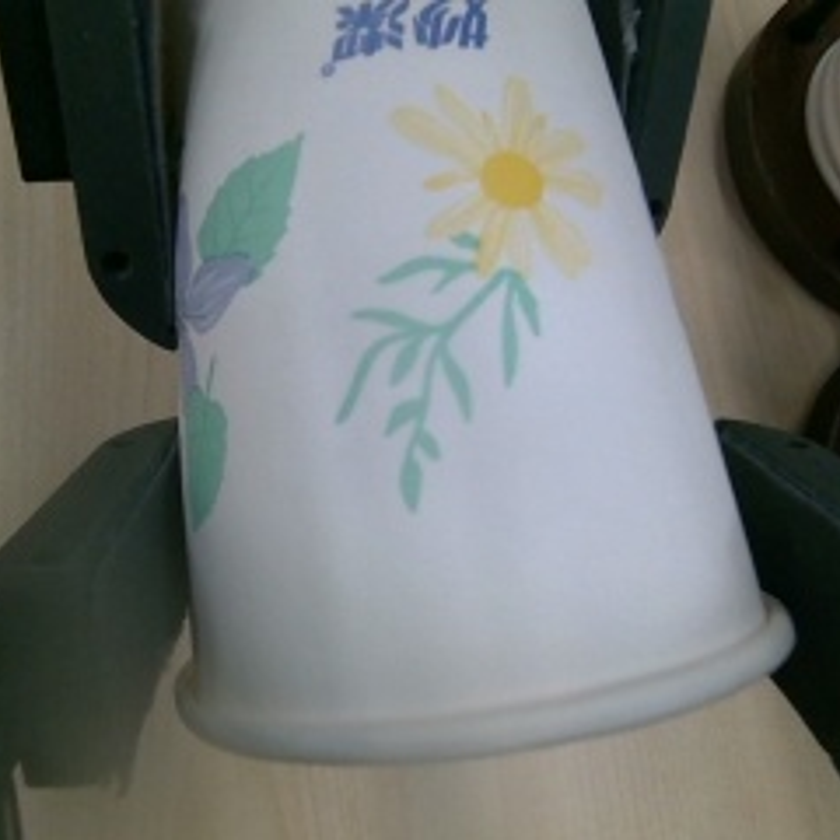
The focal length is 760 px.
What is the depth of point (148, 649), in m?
0.07
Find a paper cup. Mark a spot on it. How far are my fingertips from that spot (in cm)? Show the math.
Where the fingertips would meet: at (440, 463), depth ≈ 11.2 cm
Paper cup: at (477, 593), depth ≈ 5.3 cm
Forward = object depth − fingertip depth = 5.3 − 11.2 = -5.9 cm
Right of the fingertips ≈ -0.2 cm
Down from the fingertips ≈ 0.6 cm
Total distance = √(forward² + right² + down²) = √((-5.9)² + (-0.2)² + 0.6²) = 5.9 cm
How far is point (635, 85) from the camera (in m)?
0.09
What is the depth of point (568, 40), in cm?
6.9
